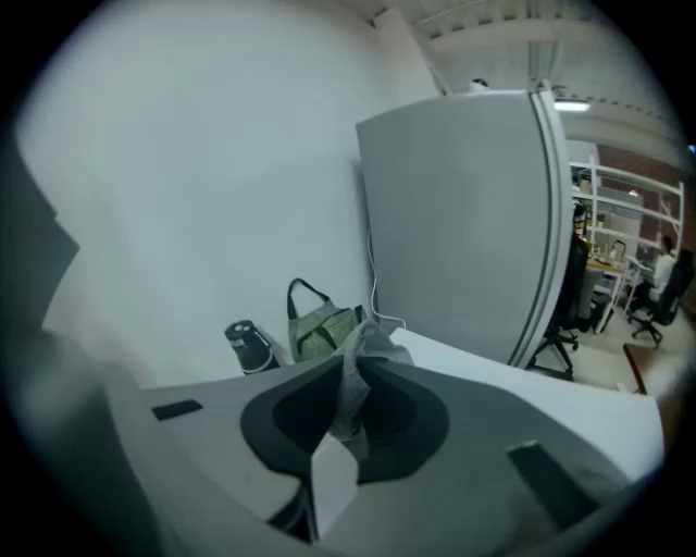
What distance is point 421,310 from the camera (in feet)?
1.810

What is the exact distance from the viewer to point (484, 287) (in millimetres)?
390

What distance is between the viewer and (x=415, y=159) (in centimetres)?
36.1

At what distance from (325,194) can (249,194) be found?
0.233 meters

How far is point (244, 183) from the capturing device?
32.8cm

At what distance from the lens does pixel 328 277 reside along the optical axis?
55.3 cm

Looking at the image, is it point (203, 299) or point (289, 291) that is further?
point (289, 291)

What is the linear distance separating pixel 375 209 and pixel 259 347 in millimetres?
511

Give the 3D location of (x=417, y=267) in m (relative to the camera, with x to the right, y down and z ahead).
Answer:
(0.219, -0.030, 0.501)

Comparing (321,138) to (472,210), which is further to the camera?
(321,138)

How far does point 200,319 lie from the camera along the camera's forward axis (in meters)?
0.306

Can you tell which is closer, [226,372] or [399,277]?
[226,372]

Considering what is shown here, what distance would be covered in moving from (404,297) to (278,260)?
1.432ft

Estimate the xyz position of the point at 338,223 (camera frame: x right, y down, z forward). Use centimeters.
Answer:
(-3.4, -18.2, 54.5)

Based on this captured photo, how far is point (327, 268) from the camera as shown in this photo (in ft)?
1.787

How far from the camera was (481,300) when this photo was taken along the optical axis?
40.7 centimetres

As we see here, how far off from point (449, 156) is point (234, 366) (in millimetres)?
783
